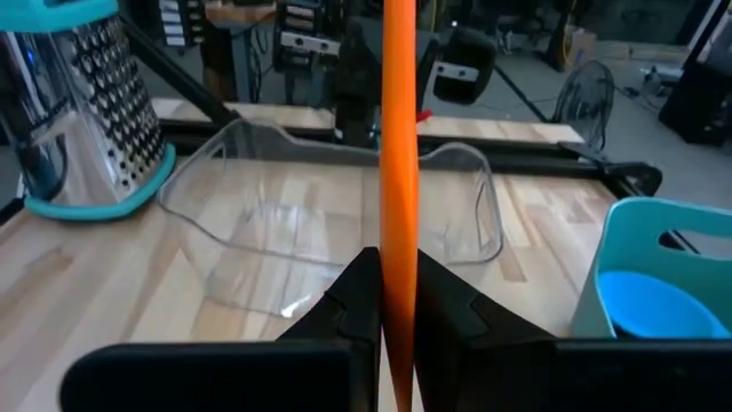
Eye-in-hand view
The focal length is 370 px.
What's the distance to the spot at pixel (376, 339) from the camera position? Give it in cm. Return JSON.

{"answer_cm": 6.2}

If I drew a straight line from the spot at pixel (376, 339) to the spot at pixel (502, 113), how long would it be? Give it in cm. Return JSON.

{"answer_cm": 291.7}

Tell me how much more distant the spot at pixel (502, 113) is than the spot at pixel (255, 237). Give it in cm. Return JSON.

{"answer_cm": 232.4}

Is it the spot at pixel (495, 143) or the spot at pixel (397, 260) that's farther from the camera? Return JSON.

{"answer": "spot at pixel (495, 143)"}

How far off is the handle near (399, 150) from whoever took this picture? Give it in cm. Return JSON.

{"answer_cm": 7.9}

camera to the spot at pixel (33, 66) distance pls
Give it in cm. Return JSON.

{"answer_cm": 30.4}

